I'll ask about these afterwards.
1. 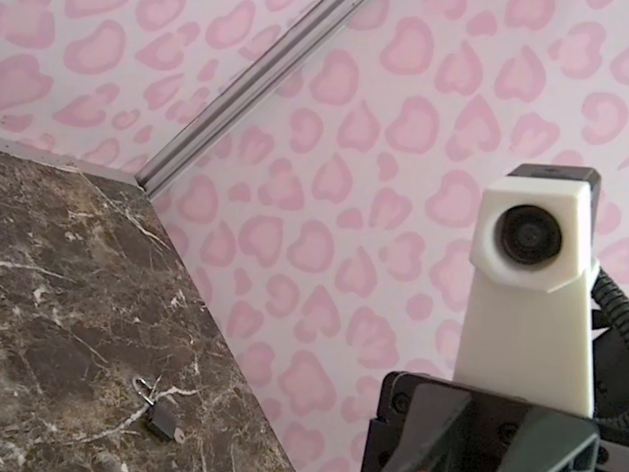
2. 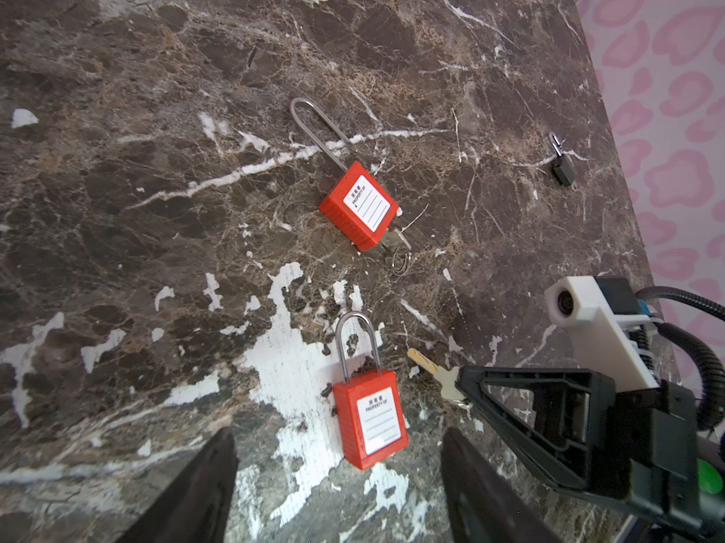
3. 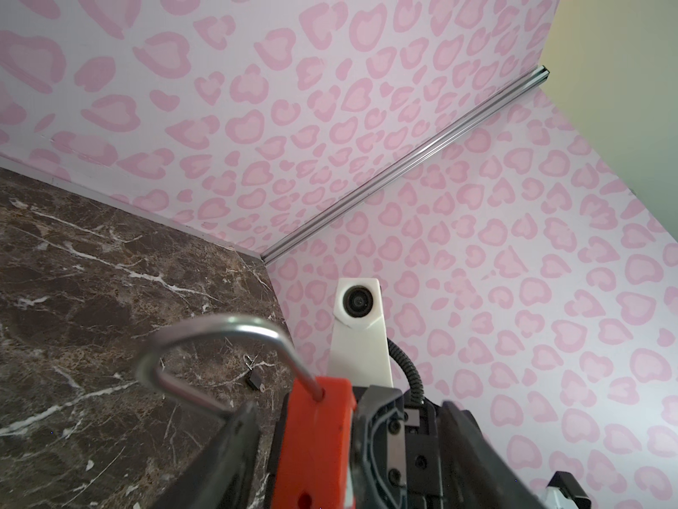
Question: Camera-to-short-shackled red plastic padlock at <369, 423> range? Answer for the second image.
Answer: about 0.187 metres

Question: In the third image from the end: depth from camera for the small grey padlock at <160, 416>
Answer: about 0.558 metres

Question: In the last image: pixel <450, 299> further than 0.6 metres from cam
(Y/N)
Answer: Y

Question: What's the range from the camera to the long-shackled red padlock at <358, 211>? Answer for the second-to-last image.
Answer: about 0.208 metres

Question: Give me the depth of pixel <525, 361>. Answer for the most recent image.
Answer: about 0.686 metres

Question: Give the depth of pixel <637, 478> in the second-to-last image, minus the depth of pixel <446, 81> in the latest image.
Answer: -0.510 metres

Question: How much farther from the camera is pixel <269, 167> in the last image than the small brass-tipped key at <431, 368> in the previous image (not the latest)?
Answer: 0.400 metres

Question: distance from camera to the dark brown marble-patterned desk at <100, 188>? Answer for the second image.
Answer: about 0.145 metres

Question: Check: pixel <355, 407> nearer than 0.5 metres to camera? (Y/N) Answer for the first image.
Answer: N

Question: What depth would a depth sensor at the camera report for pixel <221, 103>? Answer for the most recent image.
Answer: about 0.472 metres

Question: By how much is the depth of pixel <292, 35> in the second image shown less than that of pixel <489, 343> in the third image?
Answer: 0.490 metres

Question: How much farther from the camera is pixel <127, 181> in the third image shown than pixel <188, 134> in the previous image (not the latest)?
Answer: 0.331 metres

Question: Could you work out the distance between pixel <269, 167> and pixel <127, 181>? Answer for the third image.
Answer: about 0.259 metres

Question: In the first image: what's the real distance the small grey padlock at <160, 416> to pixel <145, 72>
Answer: about 0.392 metres

